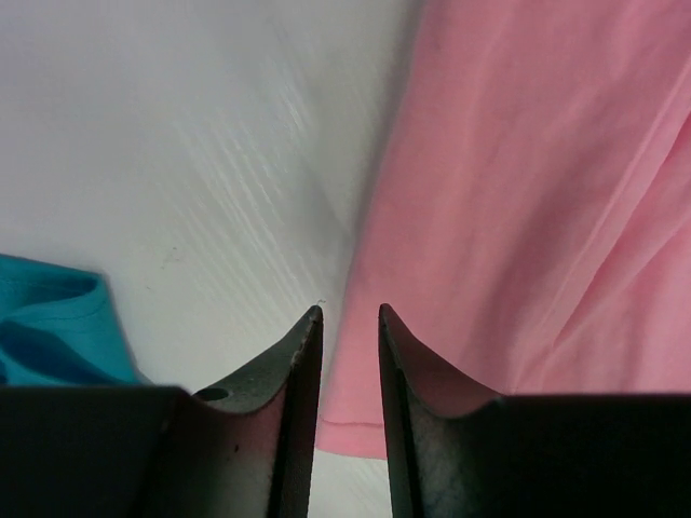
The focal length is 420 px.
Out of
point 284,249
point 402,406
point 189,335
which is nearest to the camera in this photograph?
point 402,406

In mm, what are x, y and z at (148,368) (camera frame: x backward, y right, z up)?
(-214, -103, -55)

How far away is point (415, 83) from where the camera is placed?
13.7 centimetres

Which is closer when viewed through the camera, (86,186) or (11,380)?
(86,186)

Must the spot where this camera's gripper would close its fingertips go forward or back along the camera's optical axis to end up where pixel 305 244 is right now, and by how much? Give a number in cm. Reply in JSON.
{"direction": "forward", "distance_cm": 2.1}

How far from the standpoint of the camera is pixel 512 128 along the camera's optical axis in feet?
0.46

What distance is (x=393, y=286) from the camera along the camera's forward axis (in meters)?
0.18

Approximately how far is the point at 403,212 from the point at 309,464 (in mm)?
92

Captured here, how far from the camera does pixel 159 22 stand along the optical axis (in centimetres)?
13.3

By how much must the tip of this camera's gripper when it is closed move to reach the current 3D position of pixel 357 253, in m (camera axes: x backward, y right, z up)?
(-0.021, 0.004, 0.022)

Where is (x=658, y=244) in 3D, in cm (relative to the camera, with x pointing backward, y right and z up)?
(-15.8, 11.5, 0.6)

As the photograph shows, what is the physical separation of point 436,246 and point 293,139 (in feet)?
0.22

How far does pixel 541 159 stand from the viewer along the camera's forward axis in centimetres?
14.6

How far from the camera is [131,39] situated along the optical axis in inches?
5.38

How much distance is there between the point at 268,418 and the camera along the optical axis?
2.37 inches

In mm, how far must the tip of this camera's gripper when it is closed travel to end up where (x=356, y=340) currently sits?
48

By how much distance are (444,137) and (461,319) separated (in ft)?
0.26

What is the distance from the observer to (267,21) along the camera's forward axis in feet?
0.43

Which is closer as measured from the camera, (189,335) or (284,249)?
(284,249)

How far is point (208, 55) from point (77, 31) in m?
0.04

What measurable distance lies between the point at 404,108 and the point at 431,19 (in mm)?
27

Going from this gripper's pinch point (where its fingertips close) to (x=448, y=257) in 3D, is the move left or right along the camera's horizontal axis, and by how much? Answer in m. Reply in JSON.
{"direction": "right", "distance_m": 0.040}

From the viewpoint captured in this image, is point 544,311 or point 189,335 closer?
point 544,311

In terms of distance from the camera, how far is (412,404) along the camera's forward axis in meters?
0.07

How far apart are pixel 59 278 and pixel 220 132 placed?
0.10 m

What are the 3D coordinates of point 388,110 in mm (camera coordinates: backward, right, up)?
(-142, 12, 50)

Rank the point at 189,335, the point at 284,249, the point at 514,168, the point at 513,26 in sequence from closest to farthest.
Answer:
the point at 513,26, the point at 514,168, the point at 284,249, the point at 189,335
